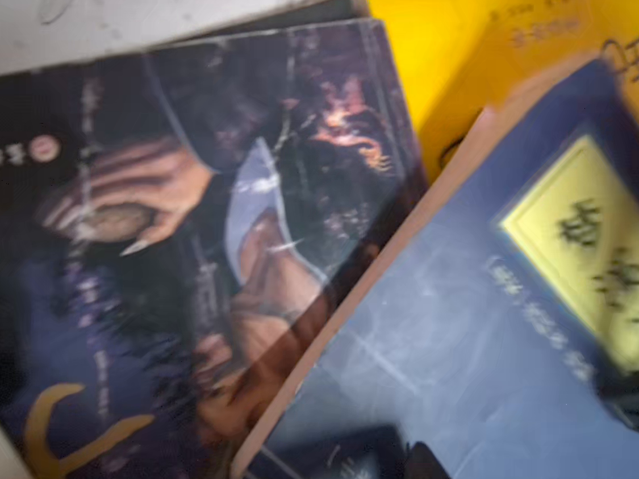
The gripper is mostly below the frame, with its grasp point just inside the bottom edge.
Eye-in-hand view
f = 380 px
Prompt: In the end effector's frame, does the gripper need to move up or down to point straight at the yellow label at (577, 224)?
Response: up

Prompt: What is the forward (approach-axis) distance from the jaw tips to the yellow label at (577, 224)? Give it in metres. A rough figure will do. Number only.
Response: 0.03

